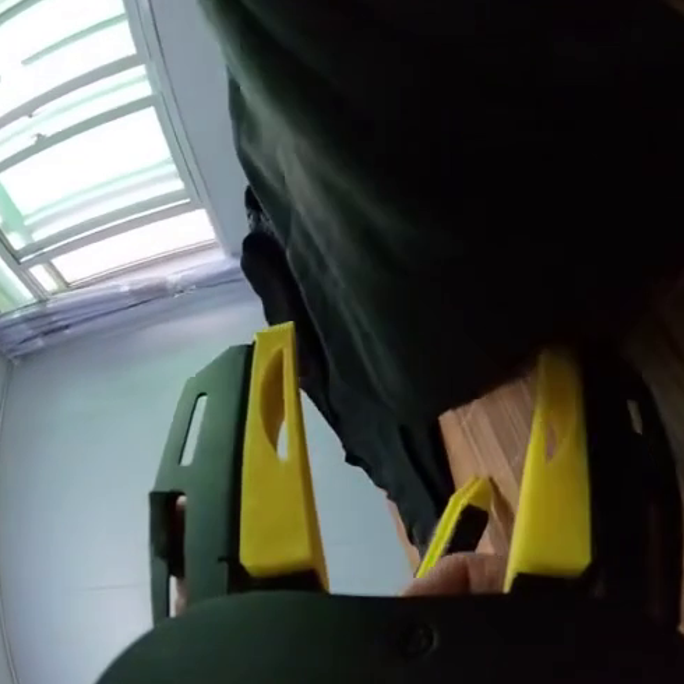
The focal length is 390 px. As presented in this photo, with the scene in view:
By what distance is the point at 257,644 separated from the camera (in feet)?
0.150

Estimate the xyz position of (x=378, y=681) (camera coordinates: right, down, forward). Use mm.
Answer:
(3, 45, 39)

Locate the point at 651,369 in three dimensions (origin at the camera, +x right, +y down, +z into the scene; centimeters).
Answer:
(11.1, 1.0, 11.0)

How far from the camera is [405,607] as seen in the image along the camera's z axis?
0.155ft

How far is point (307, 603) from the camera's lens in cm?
5.0

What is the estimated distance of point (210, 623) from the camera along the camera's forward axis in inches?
1.93

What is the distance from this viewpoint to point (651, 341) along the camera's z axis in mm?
108

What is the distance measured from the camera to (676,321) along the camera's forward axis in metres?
0.096

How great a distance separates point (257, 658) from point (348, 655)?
0.013 meters

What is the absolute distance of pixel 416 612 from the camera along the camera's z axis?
0.046 meters

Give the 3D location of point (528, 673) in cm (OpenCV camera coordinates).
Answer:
(2.2, 4.5, 3.6)

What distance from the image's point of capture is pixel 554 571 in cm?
5.3

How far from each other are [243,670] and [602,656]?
5.0cm

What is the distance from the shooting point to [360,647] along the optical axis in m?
0.044
